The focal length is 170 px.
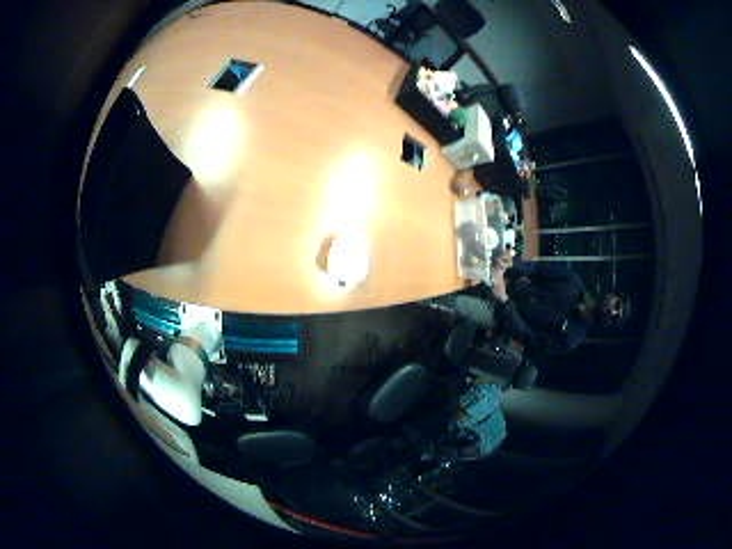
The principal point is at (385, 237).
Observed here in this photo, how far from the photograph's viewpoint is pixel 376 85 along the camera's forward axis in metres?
0.619

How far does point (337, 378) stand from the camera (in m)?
1.167

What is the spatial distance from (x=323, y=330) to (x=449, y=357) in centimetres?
110.0

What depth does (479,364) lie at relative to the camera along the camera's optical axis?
1969mm

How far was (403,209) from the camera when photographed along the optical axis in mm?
678

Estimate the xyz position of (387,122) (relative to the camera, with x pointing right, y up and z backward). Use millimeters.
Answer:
(4, 473, -649)

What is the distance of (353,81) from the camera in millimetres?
550

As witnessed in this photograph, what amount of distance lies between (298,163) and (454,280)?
883mm

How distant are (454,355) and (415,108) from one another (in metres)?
1.869

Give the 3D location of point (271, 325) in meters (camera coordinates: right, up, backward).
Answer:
(-0.344, -0.274, -0.408)

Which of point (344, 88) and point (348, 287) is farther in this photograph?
point (344, 88)

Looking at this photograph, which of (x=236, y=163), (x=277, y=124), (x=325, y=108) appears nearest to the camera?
(x=236, y=163)

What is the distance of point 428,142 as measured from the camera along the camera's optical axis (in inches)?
31.75

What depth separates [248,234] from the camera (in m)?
0.362

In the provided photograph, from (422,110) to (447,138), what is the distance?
0.680 ft

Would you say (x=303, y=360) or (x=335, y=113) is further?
(x=303, y=360)

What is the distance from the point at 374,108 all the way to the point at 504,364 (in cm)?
311.5

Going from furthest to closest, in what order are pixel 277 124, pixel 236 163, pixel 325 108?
pixel 325 108 → pixel 277 124 → pixel 236 163

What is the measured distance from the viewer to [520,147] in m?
0.914

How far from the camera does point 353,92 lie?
55.2 cm

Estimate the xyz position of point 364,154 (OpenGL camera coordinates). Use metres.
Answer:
(-0.078, 0.285, -0.578)

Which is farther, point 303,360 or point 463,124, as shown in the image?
point 303,360

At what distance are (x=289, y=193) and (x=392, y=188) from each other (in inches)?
14.48
